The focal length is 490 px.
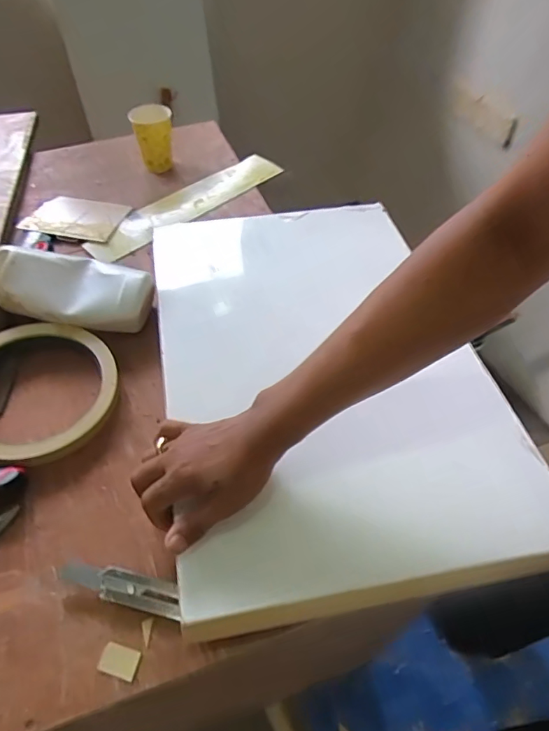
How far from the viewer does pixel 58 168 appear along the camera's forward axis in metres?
0.891

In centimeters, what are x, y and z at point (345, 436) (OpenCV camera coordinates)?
(7.1, 7.1, 49.2)

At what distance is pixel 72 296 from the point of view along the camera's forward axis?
60.7 centimetres

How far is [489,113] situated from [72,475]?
52.24 inches

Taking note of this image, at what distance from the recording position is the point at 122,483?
0.505 metres

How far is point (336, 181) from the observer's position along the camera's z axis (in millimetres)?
1450

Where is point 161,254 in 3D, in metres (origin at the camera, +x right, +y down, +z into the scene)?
(-0.172, -0.170, 0.750)

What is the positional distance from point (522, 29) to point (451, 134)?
261 millimetres

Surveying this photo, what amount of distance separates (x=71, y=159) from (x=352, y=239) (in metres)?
0.542

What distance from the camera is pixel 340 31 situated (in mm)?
1175

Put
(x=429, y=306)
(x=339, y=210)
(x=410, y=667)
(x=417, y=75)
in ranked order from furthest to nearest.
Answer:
(x=417, y=75), (x=410, y=667), (x=339, y=210), (x=429, y=306)

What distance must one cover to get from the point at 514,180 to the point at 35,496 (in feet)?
1.644

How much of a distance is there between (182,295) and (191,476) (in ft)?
1.394

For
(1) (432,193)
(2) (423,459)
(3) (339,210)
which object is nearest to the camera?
(2) (423,459)

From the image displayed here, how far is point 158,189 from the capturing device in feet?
2.980

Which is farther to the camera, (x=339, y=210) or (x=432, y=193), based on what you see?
(x=432, y=193)

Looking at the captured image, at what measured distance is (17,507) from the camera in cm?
48.1

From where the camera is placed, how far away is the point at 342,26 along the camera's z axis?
1171 mm

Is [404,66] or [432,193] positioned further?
[432,193]

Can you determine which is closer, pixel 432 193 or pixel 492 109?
pixel 492 109

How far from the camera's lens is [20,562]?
1.486 ft

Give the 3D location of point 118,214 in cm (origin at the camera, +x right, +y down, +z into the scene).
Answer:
(-25.4, -24.6, 80.0)

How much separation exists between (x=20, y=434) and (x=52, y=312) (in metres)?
0.153
